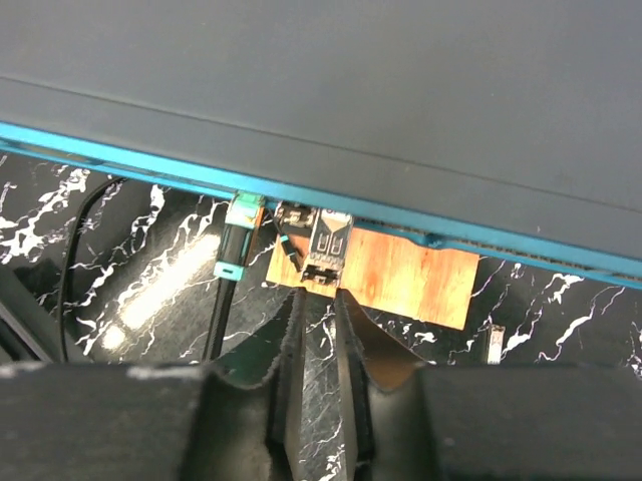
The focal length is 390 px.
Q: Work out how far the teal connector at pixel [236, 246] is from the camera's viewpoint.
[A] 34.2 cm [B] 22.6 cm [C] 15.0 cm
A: C
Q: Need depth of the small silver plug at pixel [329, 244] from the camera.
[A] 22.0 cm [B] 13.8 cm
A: B
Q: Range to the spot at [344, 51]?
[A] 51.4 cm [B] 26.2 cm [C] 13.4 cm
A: C
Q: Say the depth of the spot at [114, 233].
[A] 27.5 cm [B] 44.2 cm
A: B
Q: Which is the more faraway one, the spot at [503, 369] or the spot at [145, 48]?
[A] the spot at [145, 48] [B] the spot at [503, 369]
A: A
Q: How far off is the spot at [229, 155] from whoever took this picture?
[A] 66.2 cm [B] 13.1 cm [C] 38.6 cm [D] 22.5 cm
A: B
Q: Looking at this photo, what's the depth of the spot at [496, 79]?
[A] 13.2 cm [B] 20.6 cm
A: A
